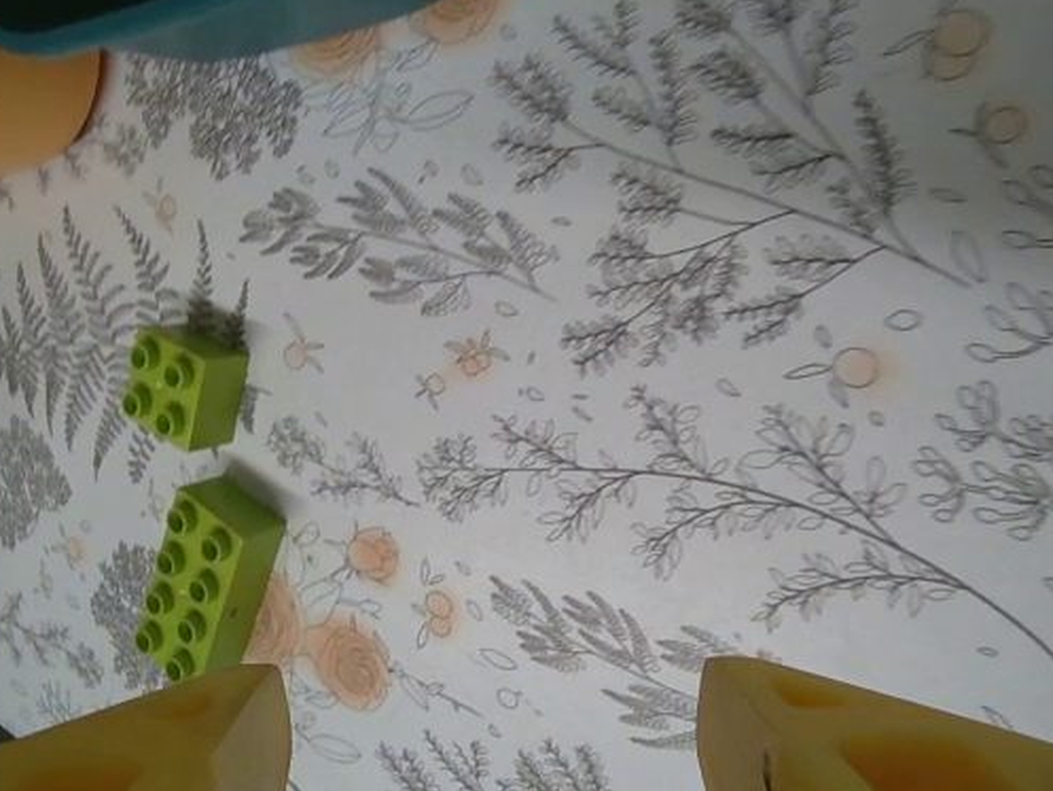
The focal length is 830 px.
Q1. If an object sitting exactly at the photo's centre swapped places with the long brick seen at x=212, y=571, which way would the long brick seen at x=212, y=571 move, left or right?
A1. right

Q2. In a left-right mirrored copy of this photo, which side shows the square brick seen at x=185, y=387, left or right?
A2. right

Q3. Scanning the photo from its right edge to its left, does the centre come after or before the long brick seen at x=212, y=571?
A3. before

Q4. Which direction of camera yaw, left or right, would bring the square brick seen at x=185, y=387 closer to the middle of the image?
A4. left

